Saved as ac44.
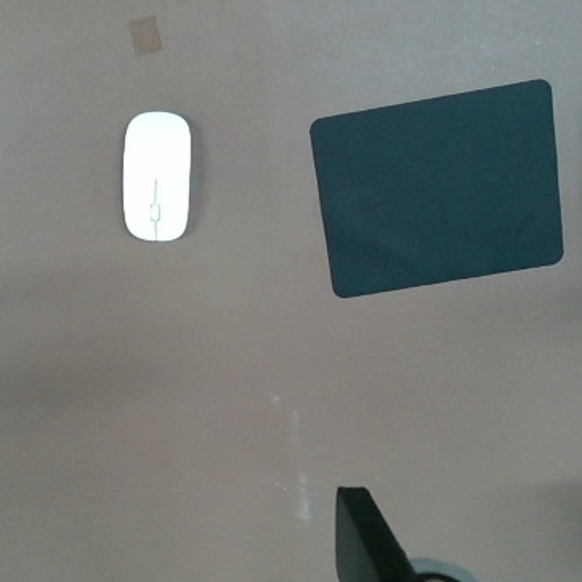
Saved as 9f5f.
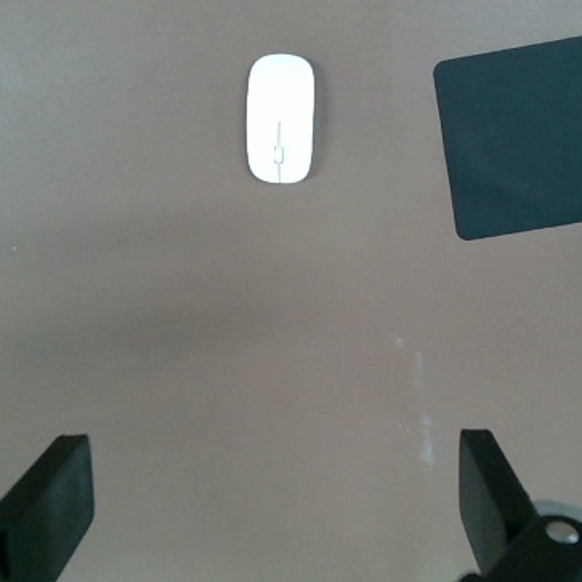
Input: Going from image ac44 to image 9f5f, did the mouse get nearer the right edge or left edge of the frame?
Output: right edge
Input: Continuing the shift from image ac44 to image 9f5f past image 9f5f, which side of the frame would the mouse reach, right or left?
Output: right
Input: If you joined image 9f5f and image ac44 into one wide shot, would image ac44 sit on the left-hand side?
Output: no
